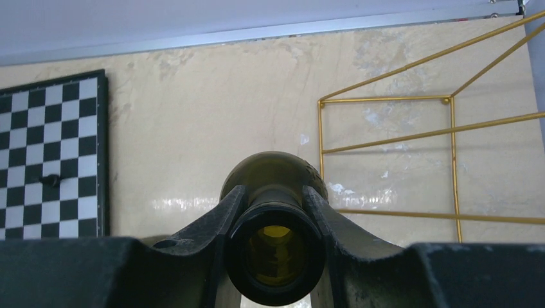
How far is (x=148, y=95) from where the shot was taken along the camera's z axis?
1.650 ft

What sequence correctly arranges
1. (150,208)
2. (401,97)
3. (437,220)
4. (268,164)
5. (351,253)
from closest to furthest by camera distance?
(351,253), (268,164), (437,220), (401,97), (150,208)

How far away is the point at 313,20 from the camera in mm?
479

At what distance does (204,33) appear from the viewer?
0.51 metres

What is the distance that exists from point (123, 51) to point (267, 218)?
1.867ft

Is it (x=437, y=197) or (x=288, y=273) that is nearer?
(x=288, y=273)

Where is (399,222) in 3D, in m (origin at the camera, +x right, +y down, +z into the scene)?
(0.177, 0.095, 0.405)

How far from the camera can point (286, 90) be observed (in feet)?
1.52

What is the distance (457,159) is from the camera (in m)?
0.41

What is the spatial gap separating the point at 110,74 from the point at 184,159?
0.23 metres

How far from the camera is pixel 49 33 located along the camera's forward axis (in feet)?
1.69

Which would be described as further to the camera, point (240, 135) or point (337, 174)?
point (240, 135)

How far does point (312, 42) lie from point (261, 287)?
1.475 ft

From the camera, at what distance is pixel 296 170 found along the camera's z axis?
0.553 feet

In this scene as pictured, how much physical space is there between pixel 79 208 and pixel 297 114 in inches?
15.70

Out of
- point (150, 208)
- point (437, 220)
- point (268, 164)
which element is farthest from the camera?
point (150, 208)

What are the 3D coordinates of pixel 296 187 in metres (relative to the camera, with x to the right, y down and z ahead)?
(0.010, 0.016, 0.154)

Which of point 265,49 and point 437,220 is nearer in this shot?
point 437,220

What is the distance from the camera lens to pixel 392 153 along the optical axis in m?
0.42

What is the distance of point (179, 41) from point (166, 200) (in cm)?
29.1

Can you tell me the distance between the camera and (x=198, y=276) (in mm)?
63

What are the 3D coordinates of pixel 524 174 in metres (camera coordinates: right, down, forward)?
(0.349, 0.024, 0.389)

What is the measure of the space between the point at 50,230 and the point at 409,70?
2.132 ft
